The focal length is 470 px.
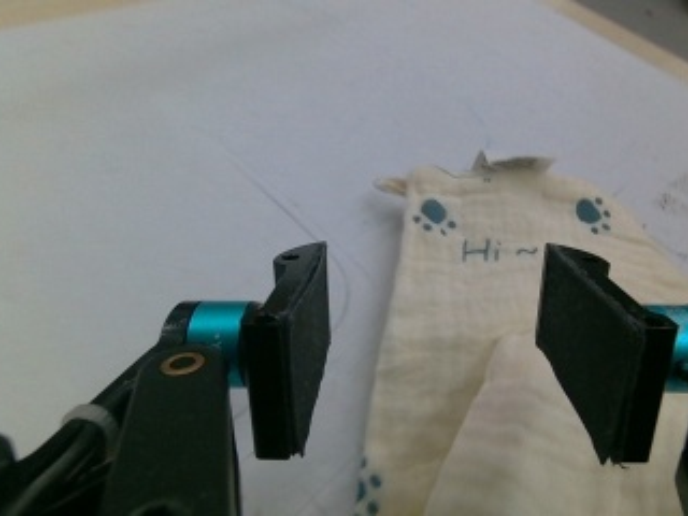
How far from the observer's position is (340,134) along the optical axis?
0.234 m

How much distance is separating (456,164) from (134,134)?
150 millimetres

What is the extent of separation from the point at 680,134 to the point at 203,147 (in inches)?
11.63

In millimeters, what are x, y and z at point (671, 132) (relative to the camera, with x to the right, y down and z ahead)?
(216, -83, 286)

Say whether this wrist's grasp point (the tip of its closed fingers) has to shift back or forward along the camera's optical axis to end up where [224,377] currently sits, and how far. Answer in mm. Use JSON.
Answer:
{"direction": "back", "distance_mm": 45}

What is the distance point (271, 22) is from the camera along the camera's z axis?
29.1cm

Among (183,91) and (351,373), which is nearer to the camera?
(351,373)

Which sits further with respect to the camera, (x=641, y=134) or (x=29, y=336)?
(x=641, y=134)

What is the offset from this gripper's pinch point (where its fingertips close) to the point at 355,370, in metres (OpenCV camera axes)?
(-0.016, 0.031, 0.046)

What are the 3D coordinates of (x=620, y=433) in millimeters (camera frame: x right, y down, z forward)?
(42, 27, 66)

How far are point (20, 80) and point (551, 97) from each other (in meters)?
0.288

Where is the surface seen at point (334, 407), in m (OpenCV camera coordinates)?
(-0.003, 0.048, 0.149)

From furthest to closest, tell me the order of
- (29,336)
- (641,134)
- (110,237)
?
1. (641,134)
2. (110,237)
3. (29,336)

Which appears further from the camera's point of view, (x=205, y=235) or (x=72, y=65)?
(x=72, y=65)

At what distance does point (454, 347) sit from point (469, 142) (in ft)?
0.412

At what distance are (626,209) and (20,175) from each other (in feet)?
0.889

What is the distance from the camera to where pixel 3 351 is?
0.489 feet

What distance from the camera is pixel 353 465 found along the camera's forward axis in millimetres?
139

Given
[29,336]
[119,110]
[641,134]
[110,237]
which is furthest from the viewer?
[641,134]

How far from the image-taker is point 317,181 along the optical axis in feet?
0.692

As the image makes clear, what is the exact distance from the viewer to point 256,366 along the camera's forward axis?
7.4 cm

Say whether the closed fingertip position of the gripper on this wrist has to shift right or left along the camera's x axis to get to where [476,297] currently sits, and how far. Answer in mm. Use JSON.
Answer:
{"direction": "right", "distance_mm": 32}

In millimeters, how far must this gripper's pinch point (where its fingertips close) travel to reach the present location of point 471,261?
87

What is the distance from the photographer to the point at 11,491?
0.056 m

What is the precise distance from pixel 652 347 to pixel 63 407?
14.9cm

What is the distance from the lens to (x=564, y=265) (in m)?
0.087

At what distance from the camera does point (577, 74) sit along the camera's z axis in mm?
315
